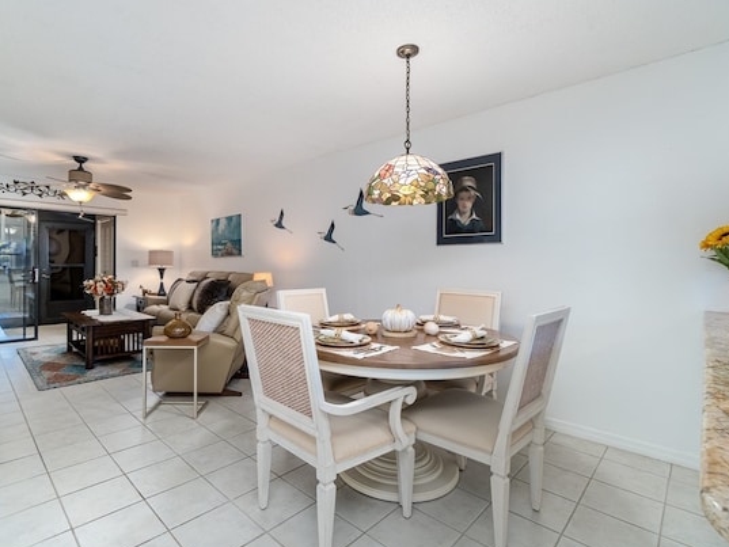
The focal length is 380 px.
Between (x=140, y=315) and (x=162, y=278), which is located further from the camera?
(x=162, y=278)

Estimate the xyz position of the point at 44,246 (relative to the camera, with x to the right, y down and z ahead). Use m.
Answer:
(-5.09, -0.43, 5.59)

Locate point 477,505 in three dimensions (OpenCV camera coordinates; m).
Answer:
(0.54, 1.14, 1.92)

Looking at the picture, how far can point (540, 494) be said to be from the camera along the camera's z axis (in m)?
1.91

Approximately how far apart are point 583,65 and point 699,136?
766 millimetres

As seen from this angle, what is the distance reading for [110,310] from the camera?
4.30 m

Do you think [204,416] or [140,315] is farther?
[140,315]

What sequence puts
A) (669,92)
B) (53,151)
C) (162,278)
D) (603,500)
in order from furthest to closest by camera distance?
(162,278)
(53,151)
(669,92)
(603,500)

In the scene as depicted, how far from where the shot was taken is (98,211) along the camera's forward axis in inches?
230

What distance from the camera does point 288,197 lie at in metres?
4.74

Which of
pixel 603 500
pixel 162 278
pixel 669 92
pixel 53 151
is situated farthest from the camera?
pixel 162 278

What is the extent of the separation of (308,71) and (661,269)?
2493 millimetres

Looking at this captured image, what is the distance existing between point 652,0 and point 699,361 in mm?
1927

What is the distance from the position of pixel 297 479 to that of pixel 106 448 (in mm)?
1259

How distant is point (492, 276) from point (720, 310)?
1.27 metres

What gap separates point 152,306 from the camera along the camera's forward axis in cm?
549

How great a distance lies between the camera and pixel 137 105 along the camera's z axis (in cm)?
281

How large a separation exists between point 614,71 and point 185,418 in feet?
12.3

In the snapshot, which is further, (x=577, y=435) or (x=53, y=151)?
(x=53, y=151)

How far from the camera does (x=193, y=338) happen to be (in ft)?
9.17

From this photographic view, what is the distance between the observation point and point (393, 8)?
1816 mm

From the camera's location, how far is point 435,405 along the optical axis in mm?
1910

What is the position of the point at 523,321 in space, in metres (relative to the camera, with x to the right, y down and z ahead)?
(1.16, 0.35, 2.90)
